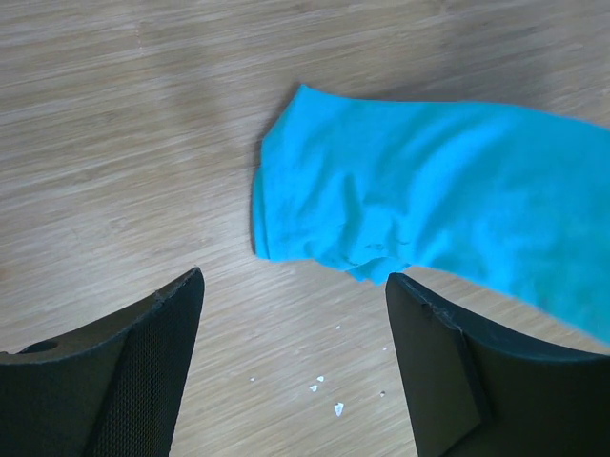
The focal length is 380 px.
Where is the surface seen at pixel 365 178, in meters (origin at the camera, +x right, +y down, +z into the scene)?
(0.040, -0.035, 0.252)

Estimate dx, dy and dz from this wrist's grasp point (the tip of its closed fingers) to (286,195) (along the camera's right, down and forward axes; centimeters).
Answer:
(-0.9, -4.1, 9.7)

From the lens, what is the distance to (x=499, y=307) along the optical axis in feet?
1.271

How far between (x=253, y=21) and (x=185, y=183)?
0.106 metres

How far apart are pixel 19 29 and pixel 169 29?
7.1 centimetres

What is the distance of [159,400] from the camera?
10.2cm

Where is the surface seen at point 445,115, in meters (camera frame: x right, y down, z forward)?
(0.095, -0.079, 0.254)

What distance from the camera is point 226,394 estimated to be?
11.71 inches

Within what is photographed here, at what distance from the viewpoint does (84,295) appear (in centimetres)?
23.5

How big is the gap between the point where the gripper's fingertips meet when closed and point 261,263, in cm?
12.6

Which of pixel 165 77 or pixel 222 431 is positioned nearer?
pixel 165 77

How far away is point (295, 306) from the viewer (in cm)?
29.5

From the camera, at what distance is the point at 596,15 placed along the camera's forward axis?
313mm

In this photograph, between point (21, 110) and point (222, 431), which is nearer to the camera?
point (21, 110)

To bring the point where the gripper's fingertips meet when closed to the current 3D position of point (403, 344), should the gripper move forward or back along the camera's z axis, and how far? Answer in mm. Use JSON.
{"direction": "back", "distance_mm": 24}

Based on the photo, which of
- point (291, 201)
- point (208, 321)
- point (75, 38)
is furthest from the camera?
point (208, 321)

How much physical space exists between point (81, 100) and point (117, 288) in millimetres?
116

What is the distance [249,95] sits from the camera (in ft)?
0.765

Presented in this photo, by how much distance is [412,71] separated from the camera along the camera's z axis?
26.8cm

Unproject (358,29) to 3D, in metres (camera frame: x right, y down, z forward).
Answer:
(0.035, -0.132, 0.245)

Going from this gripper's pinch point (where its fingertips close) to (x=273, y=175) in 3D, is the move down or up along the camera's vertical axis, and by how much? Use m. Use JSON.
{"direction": "up", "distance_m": 0.054}

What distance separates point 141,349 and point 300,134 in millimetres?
180

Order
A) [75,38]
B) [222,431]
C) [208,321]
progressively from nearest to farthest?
[75,38], [208,321], [222,431]

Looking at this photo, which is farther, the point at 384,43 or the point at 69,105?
the point at 384,43

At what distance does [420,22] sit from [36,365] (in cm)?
28.9

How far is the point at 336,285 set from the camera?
303 mm

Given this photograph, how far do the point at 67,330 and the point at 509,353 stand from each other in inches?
10.21
